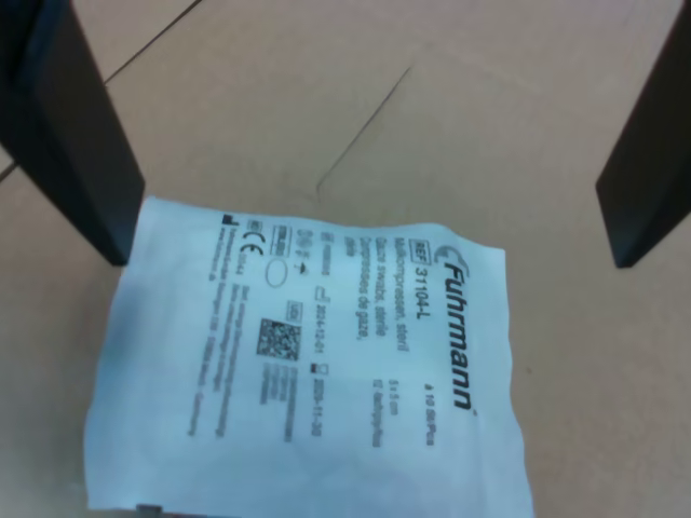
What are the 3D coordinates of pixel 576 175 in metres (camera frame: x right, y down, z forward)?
(0.069, -0.025, 0.204)

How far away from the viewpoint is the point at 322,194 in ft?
0.616

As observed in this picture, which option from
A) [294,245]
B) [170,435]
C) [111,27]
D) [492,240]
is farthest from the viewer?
[111,27]

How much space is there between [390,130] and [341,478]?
0.389ft

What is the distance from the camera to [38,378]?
150mm

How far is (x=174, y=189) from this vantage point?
0.182m

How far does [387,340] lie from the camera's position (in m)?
0.132

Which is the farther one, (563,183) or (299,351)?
(563,183)

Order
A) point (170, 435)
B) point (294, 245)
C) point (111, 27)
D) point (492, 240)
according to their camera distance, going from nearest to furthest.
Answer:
point (170, 435) < point (294, 245) < point (492, 240) < point (111, 27)

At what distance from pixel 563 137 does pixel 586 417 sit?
9.2 cm

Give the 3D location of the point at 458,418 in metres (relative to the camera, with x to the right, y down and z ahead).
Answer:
(0.021, 0.030, 0.126)

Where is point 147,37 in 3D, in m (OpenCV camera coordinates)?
(-0.064, -0.070, 0.213)

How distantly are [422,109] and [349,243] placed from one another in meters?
0.081

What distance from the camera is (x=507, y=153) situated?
0.205 metres

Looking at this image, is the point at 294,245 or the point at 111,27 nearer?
the point at 294,245

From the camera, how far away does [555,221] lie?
0.633ft

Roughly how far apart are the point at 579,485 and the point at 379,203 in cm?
8.8

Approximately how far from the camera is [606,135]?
214 millimetres

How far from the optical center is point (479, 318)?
0.145m

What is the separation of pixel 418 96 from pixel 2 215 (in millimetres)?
125

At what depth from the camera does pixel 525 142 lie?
8.22 inches

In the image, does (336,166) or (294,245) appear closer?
(294,245)

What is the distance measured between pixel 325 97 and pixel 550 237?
8.1cm
